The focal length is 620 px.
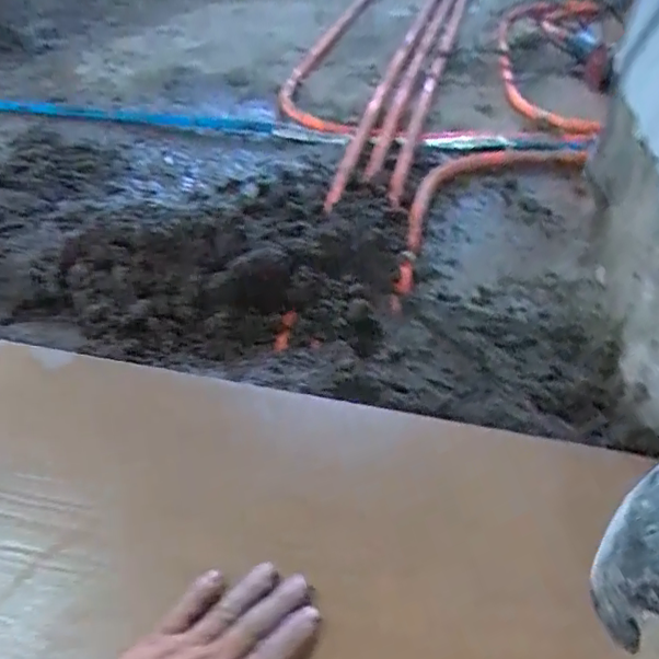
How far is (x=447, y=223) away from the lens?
2.972ft

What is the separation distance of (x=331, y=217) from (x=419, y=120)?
419 millimetres

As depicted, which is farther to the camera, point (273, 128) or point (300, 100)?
point (300, 100)

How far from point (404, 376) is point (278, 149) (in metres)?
0.610

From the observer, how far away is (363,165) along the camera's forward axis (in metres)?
1.022

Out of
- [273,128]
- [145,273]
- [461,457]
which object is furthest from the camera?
[273,128]

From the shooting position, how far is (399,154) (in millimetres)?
1026

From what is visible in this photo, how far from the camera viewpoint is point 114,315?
0.687 m

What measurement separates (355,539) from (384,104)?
3.083ft

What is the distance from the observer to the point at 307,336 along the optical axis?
70.2 centimetres

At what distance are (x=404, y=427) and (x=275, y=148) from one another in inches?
28.66

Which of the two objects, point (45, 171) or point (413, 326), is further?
point (45, 171)

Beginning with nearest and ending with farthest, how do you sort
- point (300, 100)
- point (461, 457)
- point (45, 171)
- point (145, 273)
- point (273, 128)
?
point (461, 457) → point (145, 273) → point (45, 171) → point (273, 128) → point (300, 100)

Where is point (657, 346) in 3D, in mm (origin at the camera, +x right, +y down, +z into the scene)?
(268, 14, 510)

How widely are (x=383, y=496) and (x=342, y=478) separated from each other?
0.120 feet

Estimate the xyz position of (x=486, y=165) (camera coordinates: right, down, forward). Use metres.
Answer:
(0.257, -0.268, 1.021)

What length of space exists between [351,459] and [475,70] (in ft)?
3.896

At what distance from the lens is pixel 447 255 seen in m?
0.856

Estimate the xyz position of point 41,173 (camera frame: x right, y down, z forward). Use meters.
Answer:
(-0.446, -0.241, 0.966)

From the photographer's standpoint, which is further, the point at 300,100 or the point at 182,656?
the point at 300,100

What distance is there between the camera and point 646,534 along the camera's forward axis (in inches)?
11.82

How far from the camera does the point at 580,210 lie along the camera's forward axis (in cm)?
85.2

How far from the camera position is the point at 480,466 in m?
0.498
